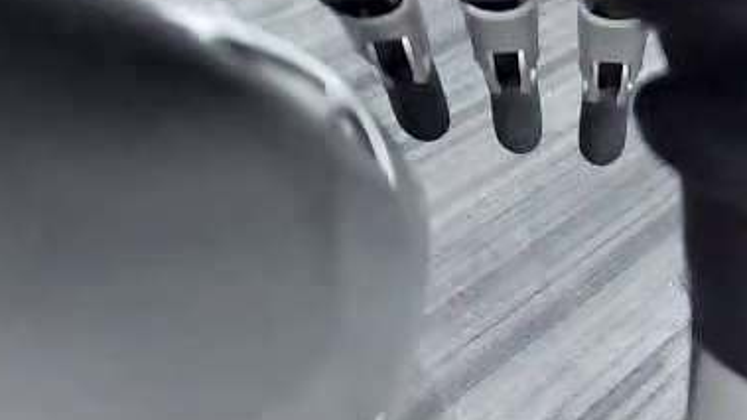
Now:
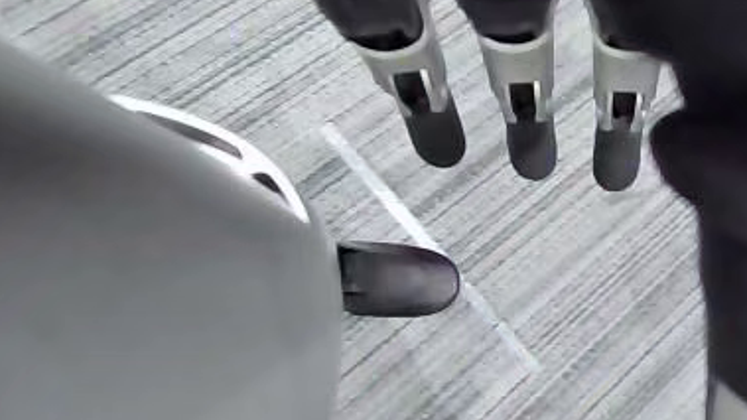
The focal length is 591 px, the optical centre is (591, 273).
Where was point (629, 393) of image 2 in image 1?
[521, 328]
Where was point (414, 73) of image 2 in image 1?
on the gripper
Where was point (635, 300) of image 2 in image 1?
[538, 239]
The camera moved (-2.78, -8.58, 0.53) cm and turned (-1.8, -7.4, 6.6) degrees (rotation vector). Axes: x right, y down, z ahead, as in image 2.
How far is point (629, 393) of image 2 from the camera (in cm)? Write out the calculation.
In image 1: (521, 328)
Lens distortion: small
With the camera's turn undone = (521, 328) rotated by (1.8, 7.4, -6.6) degrees = (603, 312)
Disparity in y = 312 - 393 = -81 px
Pixels from centre = 312 - 273 = 39 px
Depth = (focal length * move down - pixels from centre * move ahead) / disparity = (591 * (-8.58) - 39 * 0.53) / (-81) = (-5070.78 - 20.67) / (-81) = -5091.45 / (-81) = 62.9 cm
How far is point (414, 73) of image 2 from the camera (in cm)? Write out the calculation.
In image 1: it moves with the camera, so can't triangulate
Depth by eye ≈ 14.1 cm
